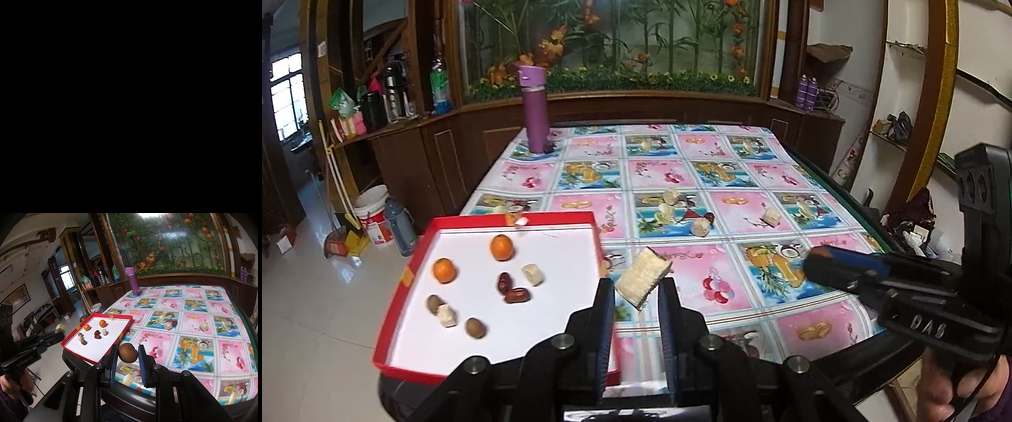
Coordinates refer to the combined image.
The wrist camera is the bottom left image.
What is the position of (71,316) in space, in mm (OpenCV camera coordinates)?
(-2044, -195, 3179)

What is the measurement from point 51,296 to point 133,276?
4.867m

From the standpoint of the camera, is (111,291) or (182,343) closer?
(182,343)

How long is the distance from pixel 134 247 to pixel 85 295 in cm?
159.0

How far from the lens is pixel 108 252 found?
1517mm

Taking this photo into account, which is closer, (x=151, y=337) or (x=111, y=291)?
(x=151, y=337)

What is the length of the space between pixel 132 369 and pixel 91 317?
40.3cm

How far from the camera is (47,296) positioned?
3.572 meters

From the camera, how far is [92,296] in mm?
2261

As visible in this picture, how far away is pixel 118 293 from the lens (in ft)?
5.642

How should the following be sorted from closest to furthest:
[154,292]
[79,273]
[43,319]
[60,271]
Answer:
[154,292] < [79,273] < [43,319] < [60,271]

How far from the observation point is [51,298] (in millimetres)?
3674

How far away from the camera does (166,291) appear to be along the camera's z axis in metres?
0.646

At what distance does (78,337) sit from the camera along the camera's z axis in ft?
1.307

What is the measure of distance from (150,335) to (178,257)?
53.42 inches

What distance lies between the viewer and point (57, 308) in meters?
3.504

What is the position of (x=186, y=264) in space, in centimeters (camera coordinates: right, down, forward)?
(83.3, -81.4, 105.1)

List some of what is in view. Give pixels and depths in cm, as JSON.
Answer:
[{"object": "round brown fruit", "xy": [128, 353], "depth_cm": 11.0}]
